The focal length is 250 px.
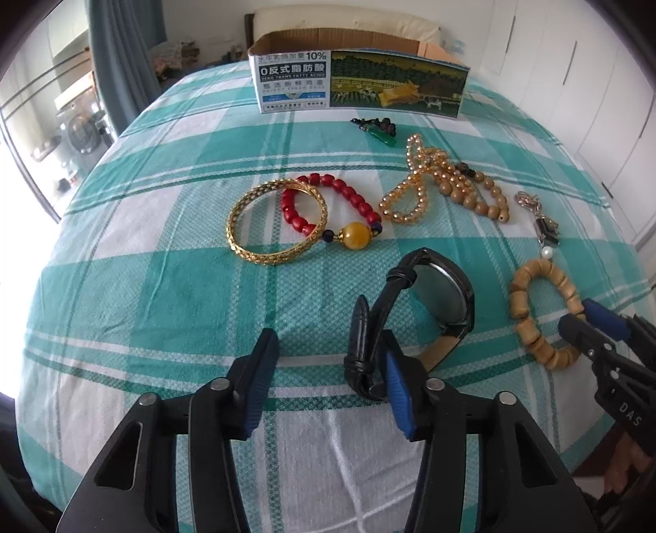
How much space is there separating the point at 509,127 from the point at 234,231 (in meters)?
0.464

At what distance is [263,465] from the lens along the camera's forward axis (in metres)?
0.090

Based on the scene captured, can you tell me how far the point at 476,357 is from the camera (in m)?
0.119

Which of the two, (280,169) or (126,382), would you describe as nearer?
(126,382)

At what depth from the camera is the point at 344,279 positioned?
0.472 feet

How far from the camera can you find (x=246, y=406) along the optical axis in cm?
7.0

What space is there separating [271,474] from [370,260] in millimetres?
130

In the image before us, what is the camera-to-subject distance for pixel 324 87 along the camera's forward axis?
0.241 m

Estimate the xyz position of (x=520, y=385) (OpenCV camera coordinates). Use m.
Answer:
(0.117, 0.069, 0.108)

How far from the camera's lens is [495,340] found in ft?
0.406

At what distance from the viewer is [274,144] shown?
0.720 feet

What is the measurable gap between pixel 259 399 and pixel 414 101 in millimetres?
349

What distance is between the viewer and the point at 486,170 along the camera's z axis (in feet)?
0.704

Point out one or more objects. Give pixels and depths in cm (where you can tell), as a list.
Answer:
- black watch (414,312): 13.4 cm
- red bead bracelet (328,209)
- gold bangle (277,222)
- open cardboard box (361,82): 23.7 cm

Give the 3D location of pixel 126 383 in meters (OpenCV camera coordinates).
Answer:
(-0.117, 0.066, 0.103)

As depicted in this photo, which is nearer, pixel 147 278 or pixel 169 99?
pixel 147 278

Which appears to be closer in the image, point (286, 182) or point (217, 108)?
point (286, 182)

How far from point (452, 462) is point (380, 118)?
317mm
